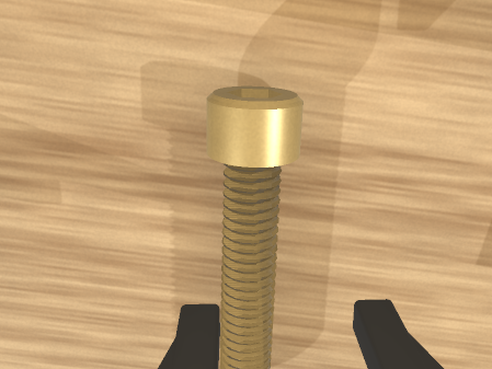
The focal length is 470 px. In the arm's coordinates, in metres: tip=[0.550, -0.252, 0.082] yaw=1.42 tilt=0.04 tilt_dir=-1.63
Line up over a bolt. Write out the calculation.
Bolt: pixel (250, 231)
Spot straight below the gripper: (276, 225)
Offset right in the picture ≈ -0.008 m
Offset up in the picture ≈ 0.008 m
Picture right, in the arm's axes = (cos(yaw), sin(yaw)) = (cos(1.42), sin(1.42)) = (0.150, 0.989)
Picture up, in the arm's axes = (-sin(yaw), cos(yaw)) = (-0.989, 0.150)
Move = offset right * picture right + offset up * picture up = -0.008 * (0.150, 0.989) + 0.008 * (-0.989, 0.150) = (-0.009, -0.007) m
Target = tip + move = (0.550, -0.252) + (-0.009, -0.007) = (0.541, -0.259) m
Length of the move = sqrt((-0.009)^2 + (-0.007)^2) = 0.011 m
Lined up before the move (within 0.02 m)? 0.011 < 0.02, so yes
